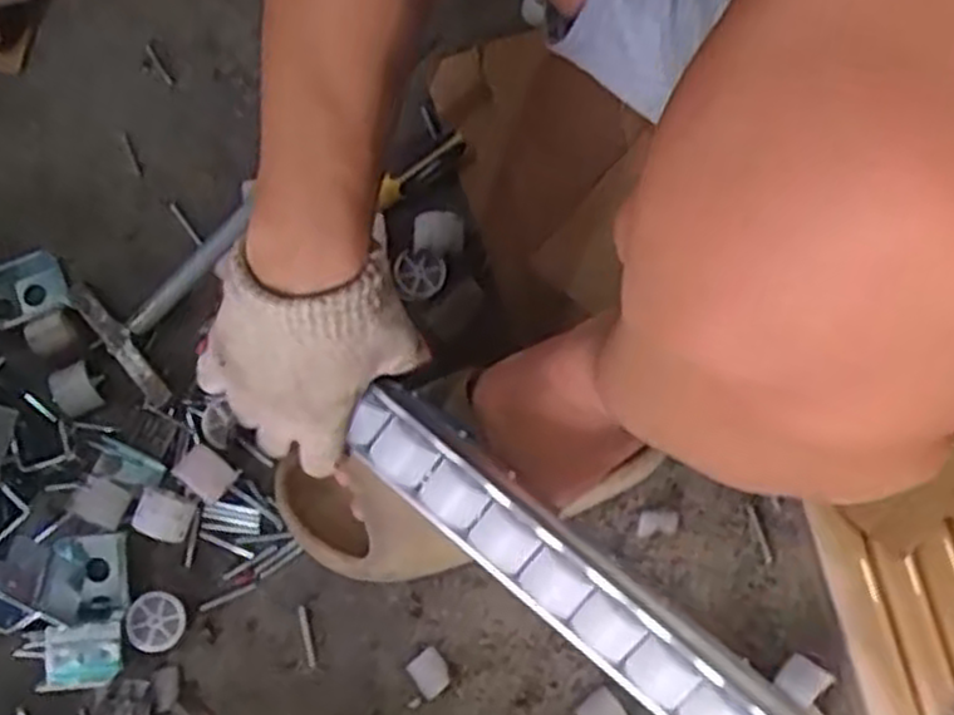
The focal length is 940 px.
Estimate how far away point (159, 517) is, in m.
0.574
